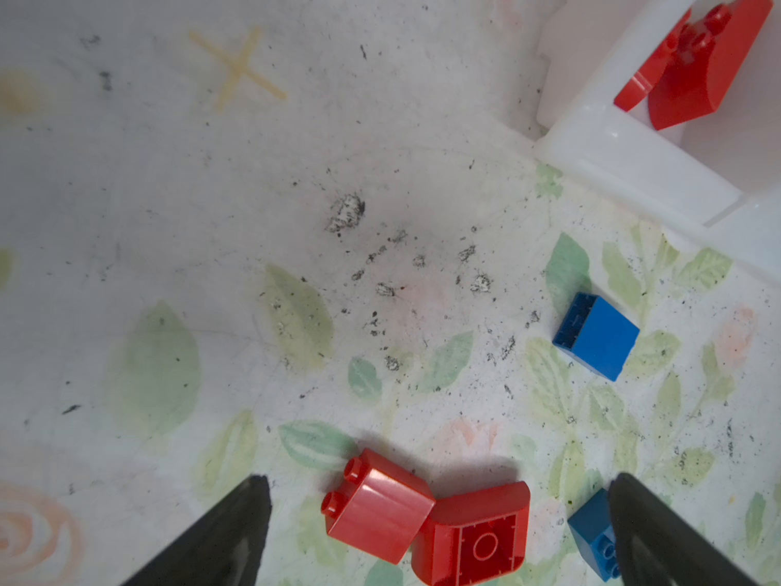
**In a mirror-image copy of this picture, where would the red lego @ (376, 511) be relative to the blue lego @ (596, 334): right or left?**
right

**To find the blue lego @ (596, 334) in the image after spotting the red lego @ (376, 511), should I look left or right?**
right

